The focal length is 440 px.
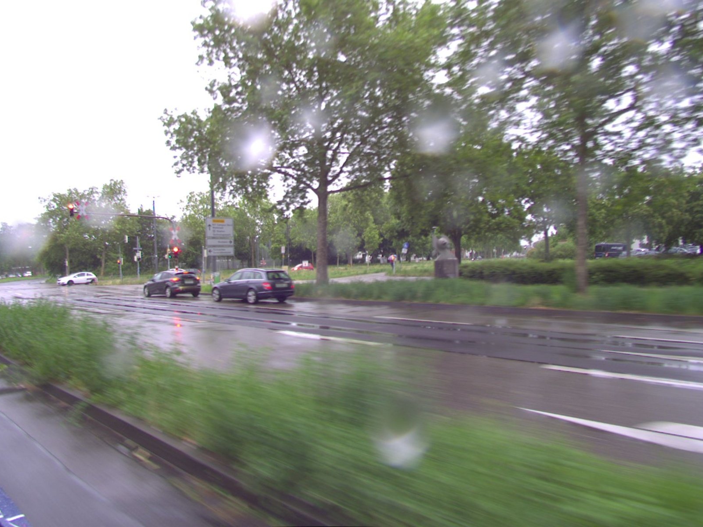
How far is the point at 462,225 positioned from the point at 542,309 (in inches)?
853

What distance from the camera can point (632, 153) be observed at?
54.9ft

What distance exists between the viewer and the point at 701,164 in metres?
16.4

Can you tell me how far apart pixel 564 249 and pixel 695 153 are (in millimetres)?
52952

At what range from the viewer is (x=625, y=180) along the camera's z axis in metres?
18.2

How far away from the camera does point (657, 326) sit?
457 inches

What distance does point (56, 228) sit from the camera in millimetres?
64554

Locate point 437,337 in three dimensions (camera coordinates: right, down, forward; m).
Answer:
(1.87, 1.57, 9.66)

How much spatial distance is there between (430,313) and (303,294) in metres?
7.00

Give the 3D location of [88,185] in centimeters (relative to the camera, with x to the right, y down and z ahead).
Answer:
(-1843, -532, 2970)

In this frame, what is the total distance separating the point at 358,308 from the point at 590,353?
26.8 feet

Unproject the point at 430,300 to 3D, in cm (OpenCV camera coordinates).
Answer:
(295, 133, 1661)

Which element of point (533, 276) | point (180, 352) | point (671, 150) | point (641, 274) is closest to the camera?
point (671, 150)

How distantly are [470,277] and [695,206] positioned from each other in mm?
31488

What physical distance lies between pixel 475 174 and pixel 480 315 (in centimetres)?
878

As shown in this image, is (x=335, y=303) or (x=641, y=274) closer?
(x=335, y=303)

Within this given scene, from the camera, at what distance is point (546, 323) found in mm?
13002

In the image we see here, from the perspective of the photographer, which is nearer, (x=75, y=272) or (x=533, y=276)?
(x=533, y=276)

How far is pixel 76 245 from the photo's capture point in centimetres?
6162

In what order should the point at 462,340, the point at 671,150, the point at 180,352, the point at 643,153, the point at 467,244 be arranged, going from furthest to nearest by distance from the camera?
the point at 467,244
the point at 180,352
the point at 643,153
the point at 671,150
the point at 462,340

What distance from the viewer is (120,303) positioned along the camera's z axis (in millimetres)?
25525

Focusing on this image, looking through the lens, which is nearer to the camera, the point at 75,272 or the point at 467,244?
the point at 467,244

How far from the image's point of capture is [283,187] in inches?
1061
